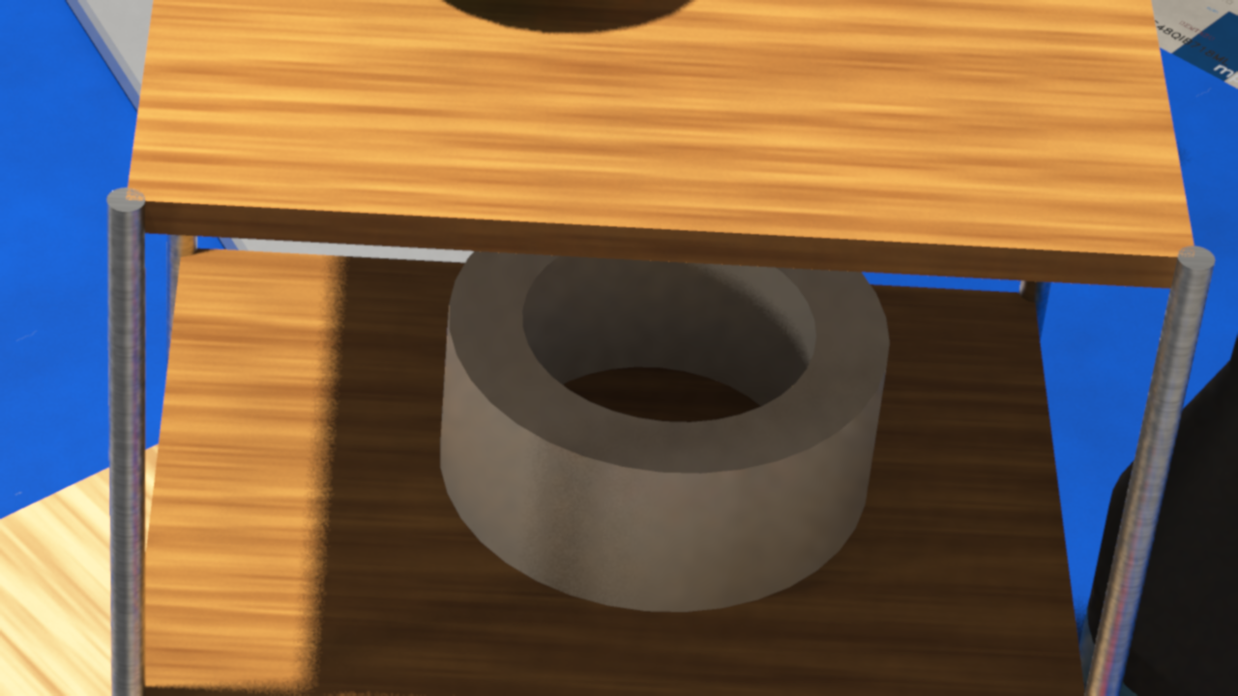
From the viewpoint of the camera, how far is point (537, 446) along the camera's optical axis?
3.363ft

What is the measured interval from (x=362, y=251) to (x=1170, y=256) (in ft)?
1.688

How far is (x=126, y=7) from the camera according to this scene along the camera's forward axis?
148.5 centimetres

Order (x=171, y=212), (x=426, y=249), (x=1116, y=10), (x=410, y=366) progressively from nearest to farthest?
(x=171, y=212) → (x=1116, y=10) → (x=410, y=366) → (x=426, y=249)

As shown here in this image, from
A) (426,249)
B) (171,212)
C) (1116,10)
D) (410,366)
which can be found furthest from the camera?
(426,249)

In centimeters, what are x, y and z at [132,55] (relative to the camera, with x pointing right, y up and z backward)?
(-17.3, 10.4, -146.3)

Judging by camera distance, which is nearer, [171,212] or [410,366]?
[171,212]

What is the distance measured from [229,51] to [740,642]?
0.681ft

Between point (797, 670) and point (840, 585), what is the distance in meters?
0.034

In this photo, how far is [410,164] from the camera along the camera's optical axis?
0.925 metres

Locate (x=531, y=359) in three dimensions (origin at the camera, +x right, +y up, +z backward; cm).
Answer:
(-2.2, -0.3, -104.5)

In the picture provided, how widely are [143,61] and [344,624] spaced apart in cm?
46.9

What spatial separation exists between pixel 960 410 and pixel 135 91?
440 mm

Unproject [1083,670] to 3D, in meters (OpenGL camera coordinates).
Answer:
(0.123, -0.085, -1.085)

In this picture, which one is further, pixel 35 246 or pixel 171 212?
pixel 35 246

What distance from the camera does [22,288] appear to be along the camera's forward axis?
1.382 m

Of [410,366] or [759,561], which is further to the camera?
[410,366]

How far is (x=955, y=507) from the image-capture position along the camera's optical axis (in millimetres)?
1086

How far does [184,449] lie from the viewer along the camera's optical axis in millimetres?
1080

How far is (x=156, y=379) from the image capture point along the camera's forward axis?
135.3 centimetres

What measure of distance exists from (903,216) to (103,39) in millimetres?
607

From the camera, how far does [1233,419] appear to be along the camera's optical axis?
40.17 inches

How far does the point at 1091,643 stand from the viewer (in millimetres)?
1077
